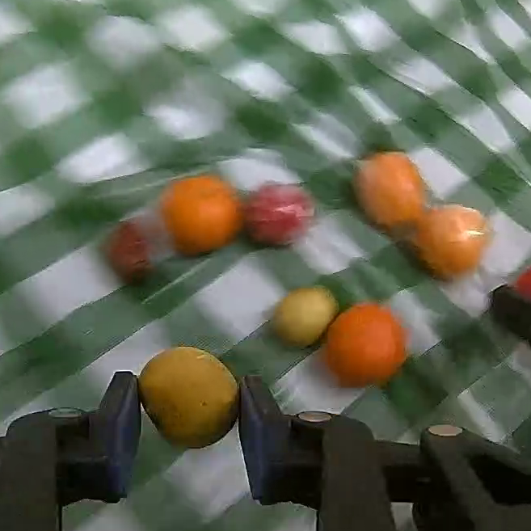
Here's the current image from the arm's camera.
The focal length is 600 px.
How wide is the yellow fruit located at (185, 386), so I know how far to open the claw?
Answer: The yellow fruit located at (185, 386): about 22 mm.
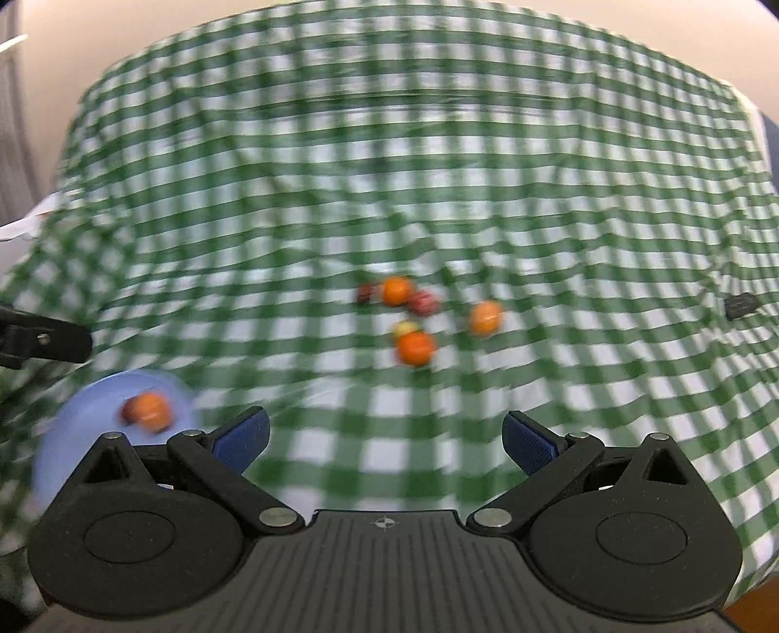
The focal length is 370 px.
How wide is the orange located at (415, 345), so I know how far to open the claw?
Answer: The orange located at (415, 345): about 38 mm.
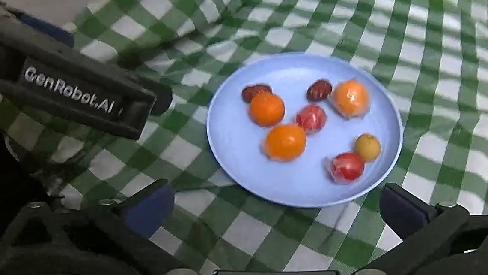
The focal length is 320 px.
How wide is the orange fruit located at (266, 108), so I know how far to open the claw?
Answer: The orange fruit located at (266, 108): about 37 mm.
